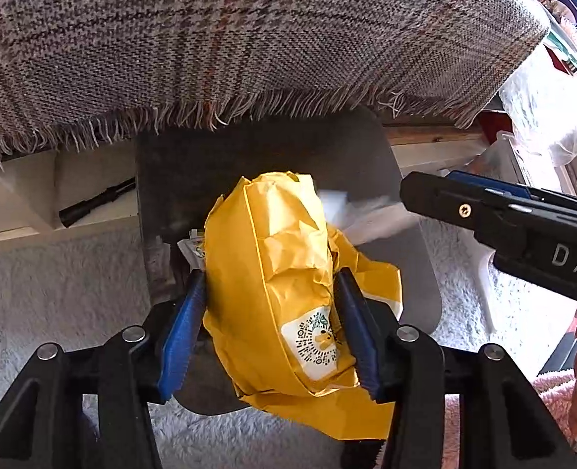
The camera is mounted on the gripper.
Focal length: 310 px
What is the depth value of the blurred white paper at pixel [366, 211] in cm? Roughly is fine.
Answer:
21 cm
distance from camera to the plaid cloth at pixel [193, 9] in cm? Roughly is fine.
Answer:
9 cm
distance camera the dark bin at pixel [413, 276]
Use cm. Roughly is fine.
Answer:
21 cm
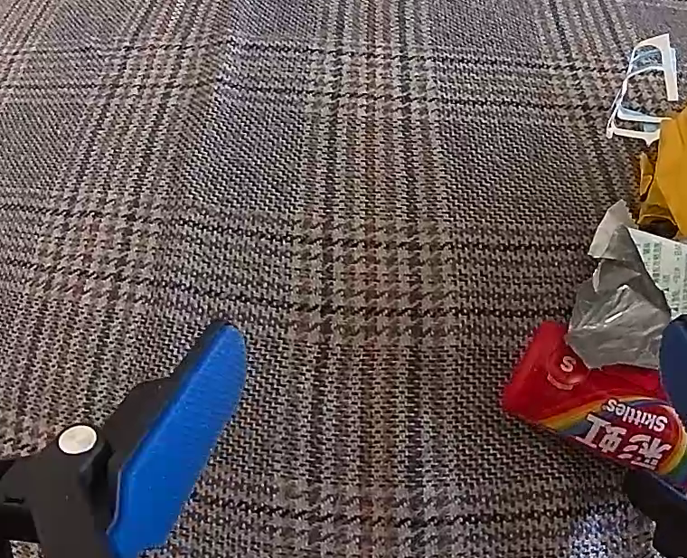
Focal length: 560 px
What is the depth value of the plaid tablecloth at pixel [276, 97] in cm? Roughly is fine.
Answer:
25 cm
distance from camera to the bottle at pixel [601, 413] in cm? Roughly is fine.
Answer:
16 cm
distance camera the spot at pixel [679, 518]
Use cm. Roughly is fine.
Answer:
14 cm
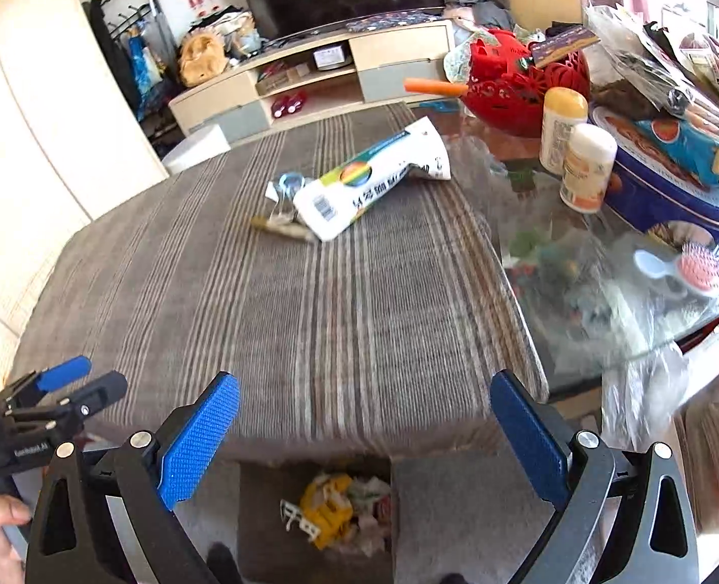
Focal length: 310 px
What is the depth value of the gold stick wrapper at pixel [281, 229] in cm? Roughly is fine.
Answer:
32 cm
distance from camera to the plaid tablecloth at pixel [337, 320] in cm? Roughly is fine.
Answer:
24 cm
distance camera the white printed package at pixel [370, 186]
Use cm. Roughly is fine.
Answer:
28 cm
